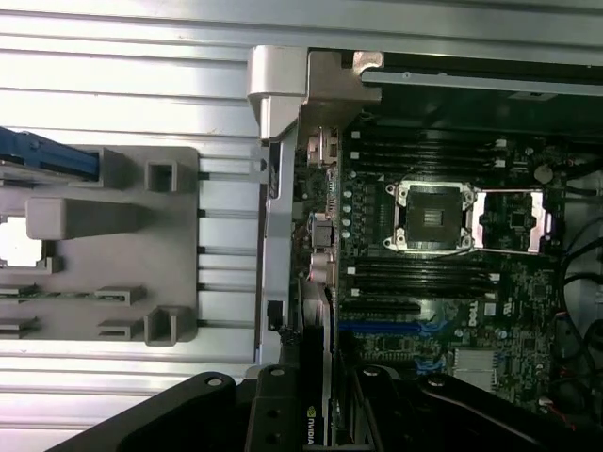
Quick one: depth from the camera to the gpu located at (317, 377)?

13.5 cm

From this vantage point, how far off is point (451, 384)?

10.2 cm

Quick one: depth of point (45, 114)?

39.0 cm

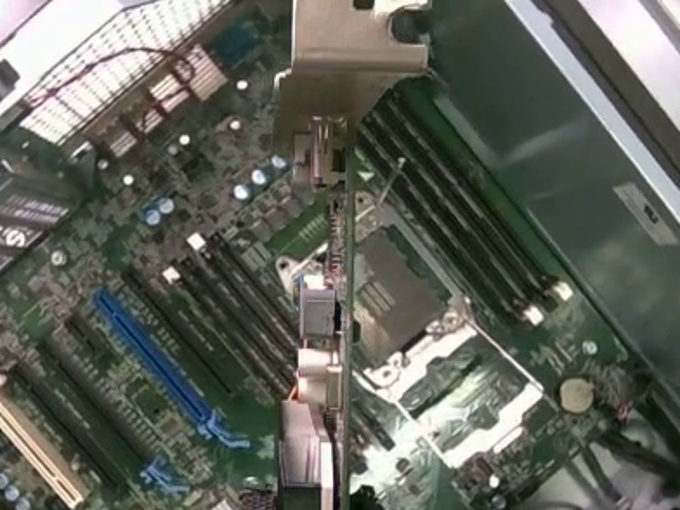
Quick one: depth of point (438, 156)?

38.5 cm

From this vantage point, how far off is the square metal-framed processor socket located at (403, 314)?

38.1 cm

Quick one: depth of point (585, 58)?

23.9 cm

